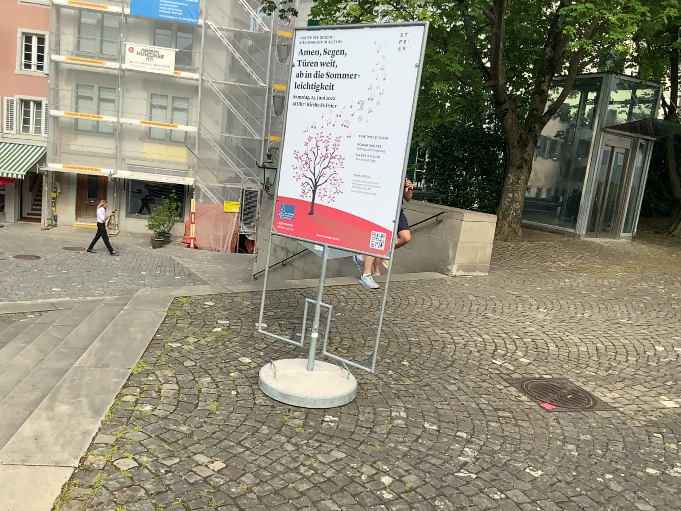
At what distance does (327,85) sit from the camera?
3498mm

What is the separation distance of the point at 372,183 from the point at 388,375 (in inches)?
54.1

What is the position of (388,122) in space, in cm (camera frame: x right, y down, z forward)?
(31, -77, 326)

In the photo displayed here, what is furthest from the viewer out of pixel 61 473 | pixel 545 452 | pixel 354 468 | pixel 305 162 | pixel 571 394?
pixel 571 394

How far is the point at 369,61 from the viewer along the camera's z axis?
331 cm

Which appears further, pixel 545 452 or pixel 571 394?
pixel 571 394

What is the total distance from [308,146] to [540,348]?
107 inches

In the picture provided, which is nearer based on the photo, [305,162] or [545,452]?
[545,452]

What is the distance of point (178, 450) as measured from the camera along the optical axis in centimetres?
264

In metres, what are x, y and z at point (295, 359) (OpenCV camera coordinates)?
(-0.27, 0.70, 3.82)

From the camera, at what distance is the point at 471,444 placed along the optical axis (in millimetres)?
3061

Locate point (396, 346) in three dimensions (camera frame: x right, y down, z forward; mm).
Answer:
(489, 720, 4531)

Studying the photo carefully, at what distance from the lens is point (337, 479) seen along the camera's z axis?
2549mm

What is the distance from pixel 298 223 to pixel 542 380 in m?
2.15

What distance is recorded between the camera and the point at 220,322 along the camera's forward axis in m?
4.52

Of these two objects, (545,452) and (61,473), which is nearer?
(61,473)

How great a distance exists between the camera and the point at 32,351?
396 centimetres

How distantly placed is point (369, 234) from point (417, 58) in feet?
3.38

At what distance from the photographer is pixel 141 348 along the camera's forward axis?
3689 mm

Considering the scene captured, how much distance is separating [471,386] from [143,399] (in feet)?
7.03

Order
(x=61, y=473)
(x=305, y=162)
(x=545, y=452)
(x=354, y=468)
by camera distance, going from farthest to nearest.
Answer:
(x=305, y=162) → (x=545, y=452) → (x=354, y=468) → (x=61, y=473)

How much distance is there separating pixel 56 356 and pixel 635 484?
3521mm

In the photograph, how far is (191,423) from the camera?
2902 millimetres
